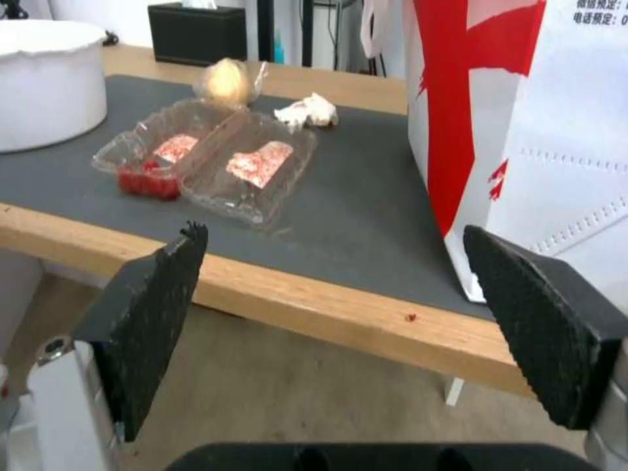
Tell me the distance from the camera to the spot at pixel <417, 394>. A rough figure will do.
1116 mm
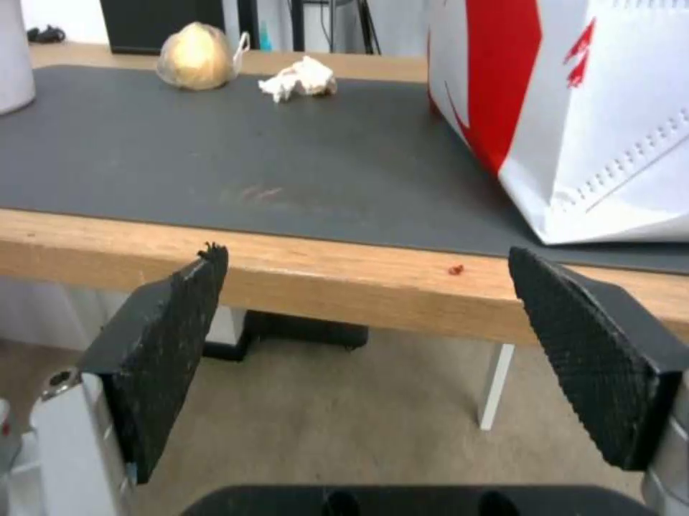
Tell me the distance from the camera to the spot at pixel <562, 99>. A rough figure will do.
189 mm
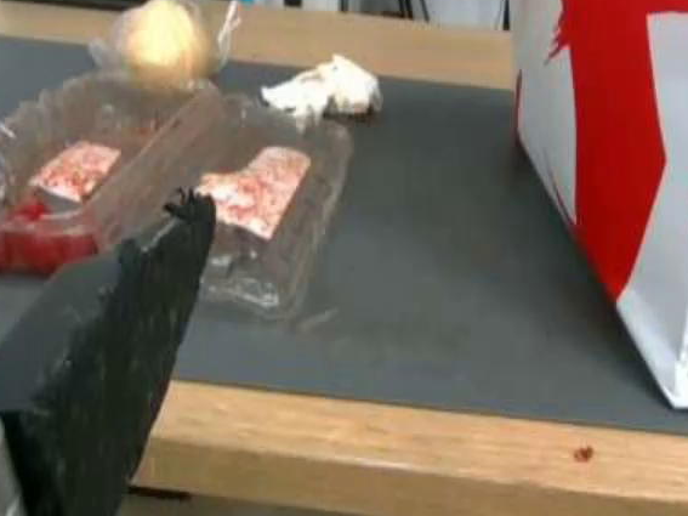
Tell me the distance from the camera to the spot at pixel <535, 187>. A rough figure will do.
438 mm
